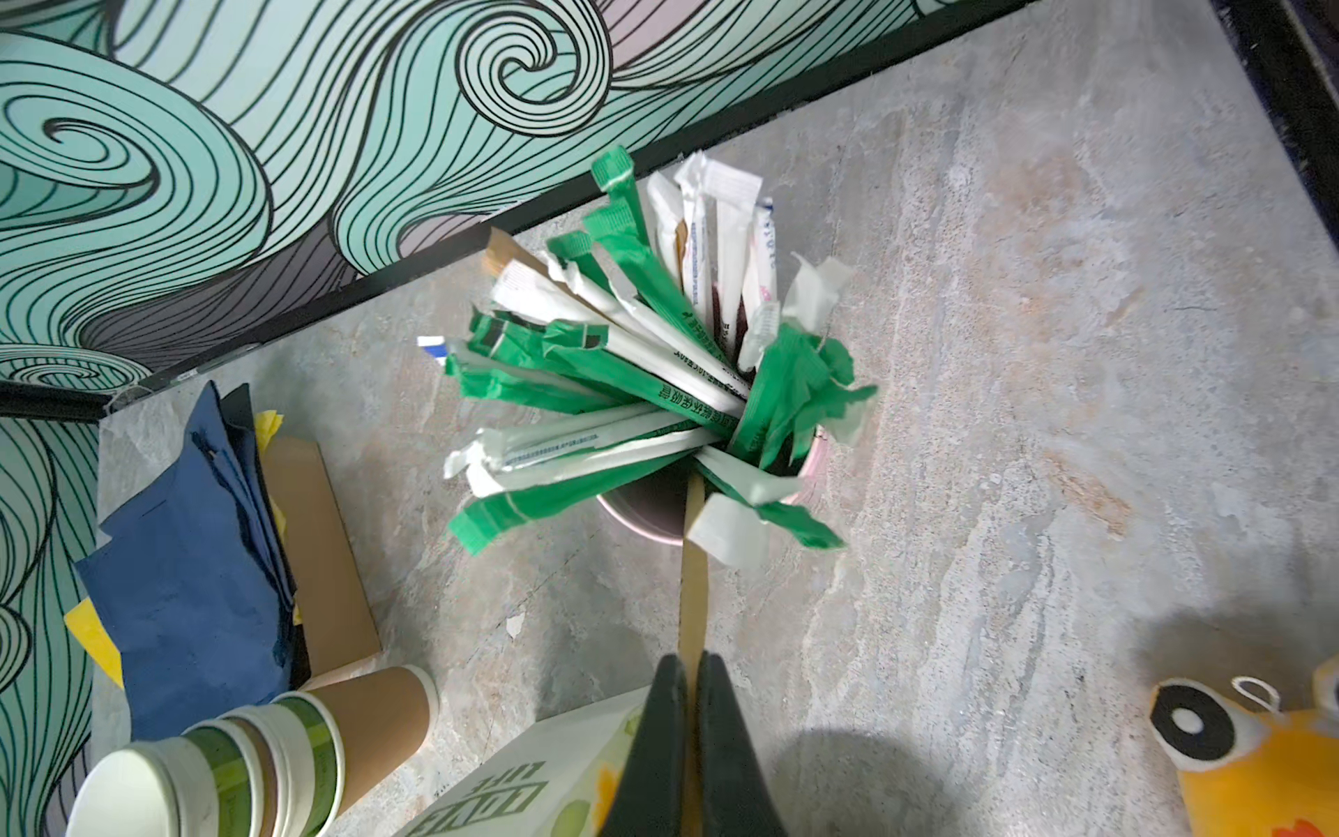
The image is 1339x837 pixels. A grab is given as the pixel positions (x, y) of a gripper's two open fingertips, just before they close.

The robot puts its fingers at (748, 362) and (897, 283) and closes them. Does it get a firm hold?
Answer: Yes

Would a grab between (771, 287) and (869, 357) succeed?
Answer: No

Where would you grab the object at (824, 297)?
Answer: [[764, 350], [875, 290]]

